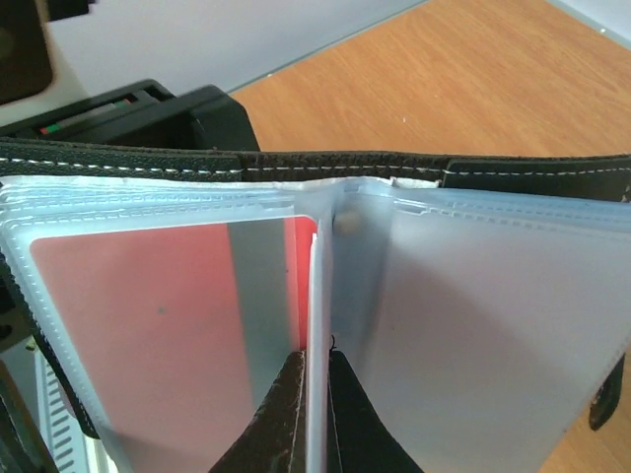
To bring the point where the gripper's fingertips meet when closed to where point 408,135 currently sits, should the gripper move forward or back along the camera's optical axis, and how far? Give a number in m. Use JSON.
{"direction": "forward", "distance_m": 0.408}

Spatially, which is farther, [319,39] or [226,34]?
[319,39]

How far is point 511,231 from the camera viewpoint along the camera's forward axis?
80 millimetres

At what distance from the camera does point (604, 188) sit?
0.082 m

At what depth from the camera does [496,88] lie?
0.517m

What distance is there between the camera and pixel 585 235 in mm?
80

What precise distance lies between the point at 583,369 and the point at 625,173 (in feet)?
0.166

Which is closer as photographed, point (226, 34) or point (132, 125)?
point (132, 125)

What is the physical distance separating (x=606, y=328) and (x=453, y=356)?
0.036 metres

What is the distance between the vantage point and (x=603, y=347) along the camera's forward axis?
9.5 cm

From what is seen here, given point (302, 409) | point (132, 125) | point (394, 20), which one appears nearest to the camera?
point (302, 409)

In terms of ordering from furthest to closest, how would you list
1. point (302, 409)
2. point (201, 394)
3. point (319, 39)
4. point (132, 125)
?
point (319, 39), point (132, 125), point (201, 394), point (302, 409)

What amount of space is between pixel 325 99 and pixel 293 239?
0.524 m

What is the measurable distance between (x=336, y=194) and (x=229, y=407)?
6.5cm

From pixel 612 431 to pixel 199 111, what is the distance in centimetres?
39.5

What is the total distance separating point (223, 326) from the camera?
86 mm

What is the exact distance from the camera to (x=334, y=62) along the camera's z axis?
0.598 metres

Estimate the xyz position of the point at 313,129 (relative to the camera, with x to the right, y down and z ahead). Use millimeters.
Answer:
(0, -144, 536)

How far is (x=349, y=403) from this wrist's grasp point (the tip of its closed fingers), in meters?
0.031

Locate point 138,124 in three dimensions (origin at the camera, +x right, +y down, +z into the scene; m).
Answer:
(-0.056, -0.035, 0.125)

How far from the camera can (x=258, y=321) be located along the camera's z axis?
8.7 cm

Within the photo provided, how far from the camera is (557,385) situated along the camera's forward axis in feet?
0.334

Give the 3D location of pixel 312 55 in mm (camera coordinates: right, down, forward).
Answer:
(-1, -284, 616)

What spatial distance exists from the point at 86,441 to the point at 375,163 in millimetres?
441

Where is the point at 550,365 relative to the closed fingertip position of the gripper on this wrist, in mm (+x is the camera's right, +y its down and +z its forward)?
(60, 0, 3)

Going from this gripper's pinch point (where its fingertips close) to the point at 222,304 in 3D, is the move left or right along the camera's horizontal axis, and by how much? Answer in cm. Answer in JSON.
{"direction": "left", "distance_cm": 2.0}

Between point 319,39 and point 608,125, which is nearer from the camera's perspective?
point 608,125
